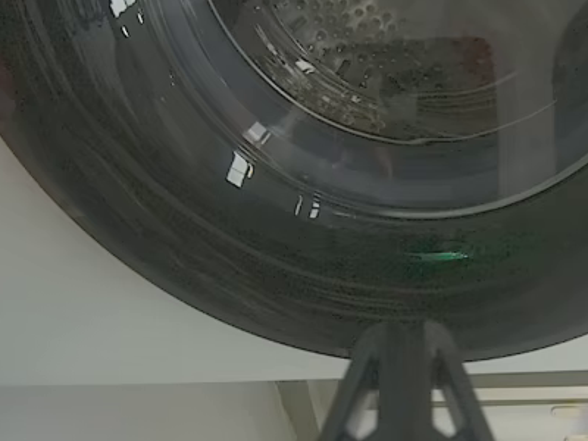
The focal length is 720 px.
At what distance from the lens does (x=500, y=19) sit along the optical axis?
0.42 meters

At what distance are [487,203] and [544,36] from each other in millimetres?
106

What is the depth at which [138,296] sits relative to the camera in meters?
0.55

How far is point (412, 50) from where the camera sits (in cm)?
44.5

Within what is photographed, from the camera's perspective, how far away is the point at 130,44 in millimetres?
439

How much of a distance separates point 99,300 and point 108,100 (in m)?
0.18

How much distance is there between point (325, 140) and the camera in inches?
19.00

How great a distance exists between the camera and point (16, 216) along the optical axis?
0.53 m

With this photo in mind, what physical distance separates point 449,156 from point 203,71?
16.4 centimetres

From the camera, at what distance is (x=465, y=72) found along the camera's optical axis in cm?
43.7

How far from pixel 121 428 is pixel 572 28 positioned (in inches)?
33.49

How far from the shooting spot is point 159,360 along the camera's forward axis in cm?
58.2

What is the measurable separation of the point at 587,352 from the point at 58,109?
0.39 meters

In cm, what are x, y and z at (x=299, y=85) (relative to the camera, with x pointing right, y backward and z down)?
(0.6, -47.1, -8.5)

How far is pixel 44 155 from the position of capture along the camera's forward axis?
44.9 cm

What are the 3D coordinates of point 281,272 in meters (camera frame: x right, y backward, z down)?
(-0.005, -0.473, 0.035)

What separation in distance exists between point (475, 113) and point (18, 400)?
62.1cm

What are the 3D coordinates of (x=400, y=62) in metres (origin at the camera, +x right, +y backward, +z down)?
(0.069, -0.451, -0.098)
